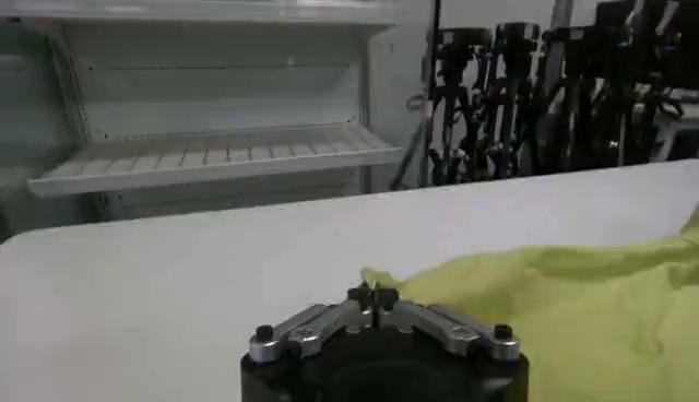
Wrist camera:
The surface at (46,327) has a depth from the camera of 29.4 cm.
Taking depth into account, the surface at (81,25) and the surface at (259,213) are 96.6 cm apart.
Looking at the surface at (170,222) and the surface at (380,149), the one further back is the surface at (380,149).
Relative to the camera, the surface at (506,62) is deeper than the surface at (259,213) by 77.1 cm.
